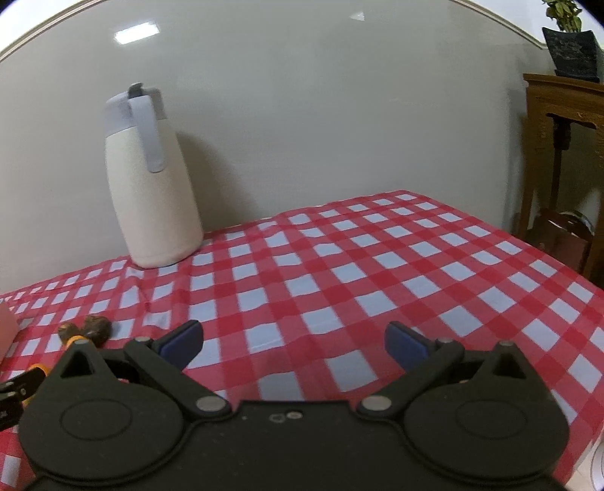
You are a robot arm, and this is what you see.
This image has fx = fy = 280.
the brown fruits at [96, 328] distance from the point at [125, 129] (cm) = 25.3
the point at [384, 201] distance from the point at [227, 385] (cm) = 43.6
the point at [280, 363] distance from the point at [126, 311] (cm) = 21.3
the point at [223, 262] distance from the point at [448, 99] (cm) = 64.6
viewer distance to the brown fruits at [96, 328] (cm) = 23.8
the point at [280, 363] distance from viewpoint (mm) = 210
